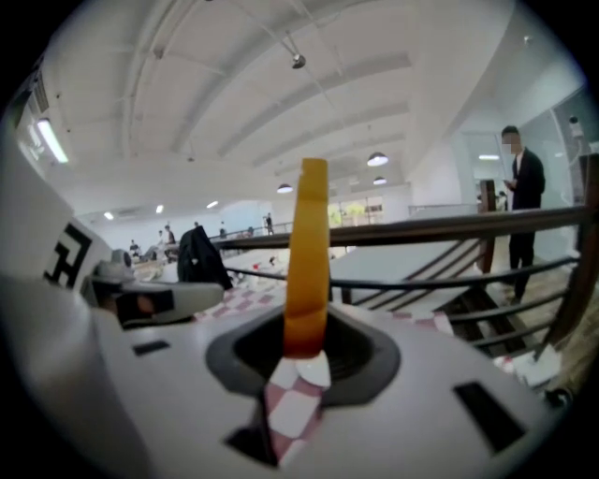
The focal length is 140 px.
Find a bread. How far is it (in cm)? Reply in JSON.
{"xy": [306, 248], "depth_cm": 8.4}
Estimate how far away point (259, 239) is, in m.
0.715
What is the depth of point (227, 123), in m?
2.493
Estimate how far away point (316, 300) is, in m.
0.076
